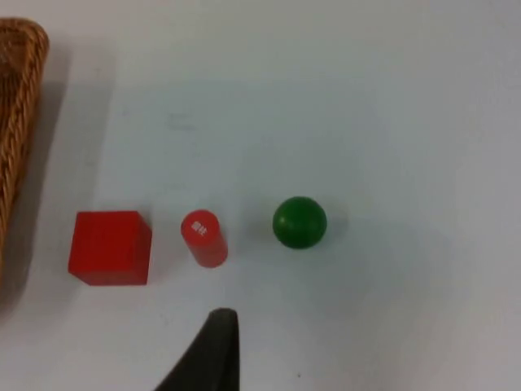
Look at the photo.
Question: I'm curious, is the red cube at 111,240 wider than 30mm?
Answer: yes

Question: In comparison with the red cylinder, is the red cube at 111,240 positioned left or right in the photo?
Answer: left

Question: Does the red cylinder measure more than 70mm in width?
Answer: no

